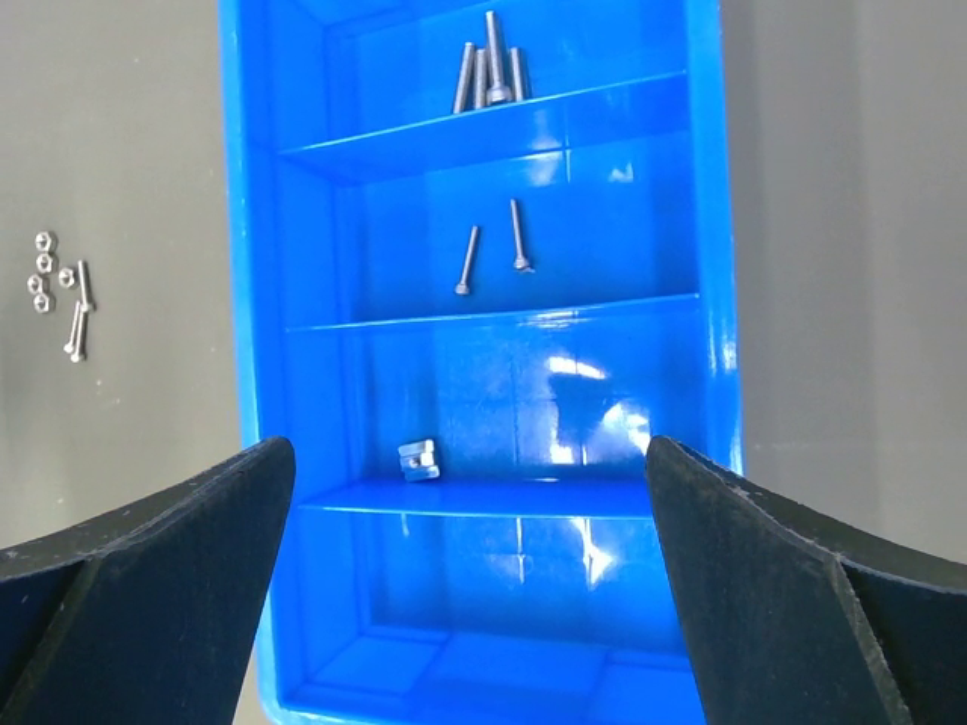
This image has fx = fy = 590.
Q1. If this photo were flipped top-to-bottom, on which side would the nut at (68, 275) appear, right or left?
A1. left

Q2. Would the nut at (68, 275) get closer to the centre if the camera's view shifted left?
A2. yes

